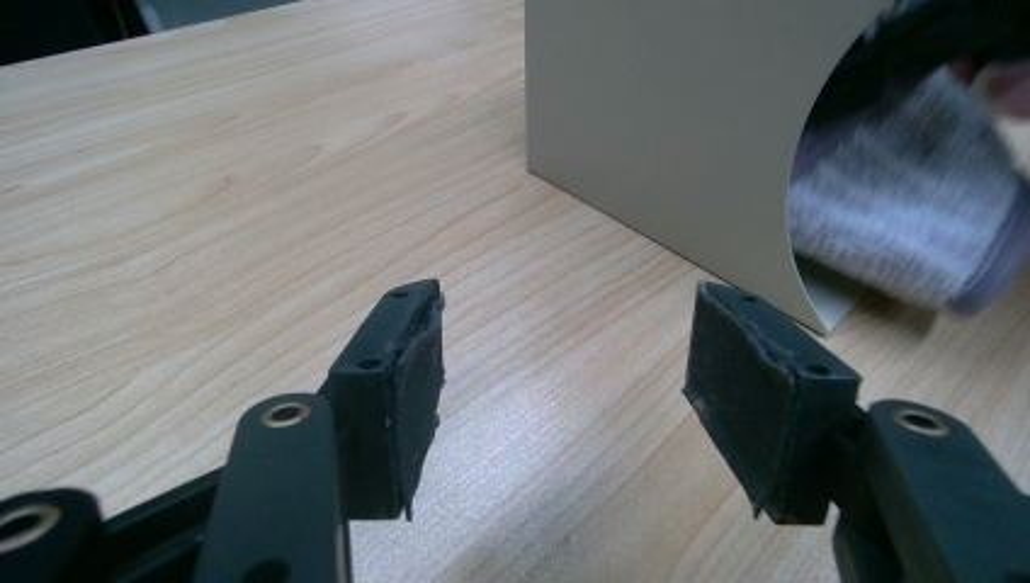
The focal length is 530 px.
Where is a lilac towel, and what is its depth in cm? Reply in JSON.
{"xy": [909, 193], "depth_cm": 16.3}
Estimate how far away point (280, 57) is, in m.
0.344
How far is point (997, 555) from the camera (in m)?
0.047
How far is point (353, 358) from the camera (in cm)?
7.4
